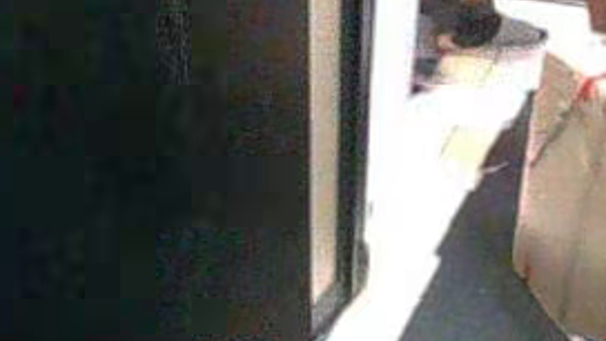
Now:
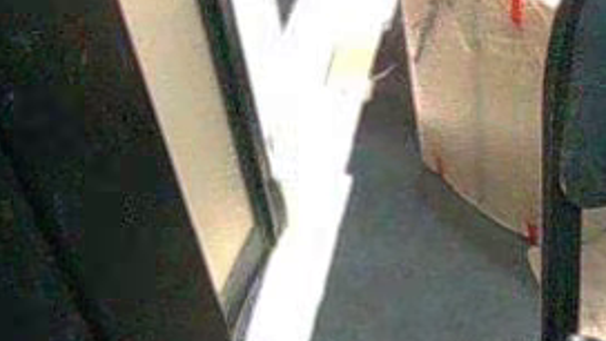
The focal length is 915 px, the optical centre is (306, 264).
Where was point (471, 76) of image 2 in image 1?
[582, 195]
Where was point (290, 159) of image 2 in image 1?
[385, 228]
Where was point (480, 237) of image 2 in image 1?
out of view
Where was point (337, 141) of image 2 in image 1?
[435, 223]
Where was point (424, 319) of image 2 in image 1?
out of view
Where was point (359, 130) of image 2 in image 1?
[458, 216]
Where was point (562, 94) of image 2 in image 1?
out of view
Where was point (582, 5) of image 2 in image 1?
out of view
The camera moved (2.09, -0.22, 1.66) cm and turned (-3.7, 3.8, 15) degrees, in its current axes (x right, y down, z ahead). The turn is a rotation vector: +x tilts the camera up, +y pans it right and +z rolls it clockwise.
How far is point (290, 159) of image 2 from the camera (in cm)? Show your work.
Same point in image 1: (385, 228)
Lens distortion: small
Without the rotation = (385, 228) rotated by (3.7, -3.8, -15) degrees = (305, 158)
Parallax in x = 305 − 290 = 15 px
Pixels from centre = 305 − 306 = -1 px
Depth = (focal length × move right − pixels from centre × move ahead) / parallax = (915 × 2.09 − (-1) × 1.66) / 15 = (1912.35 − (-1.66)) / 15 = 1914.01 / 15 = 127.6 cm
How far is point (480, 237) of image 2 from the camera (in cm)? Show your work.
Same point in image 1: out of view, so can't triangulate
Estimated depth ≈ 122.8 cm
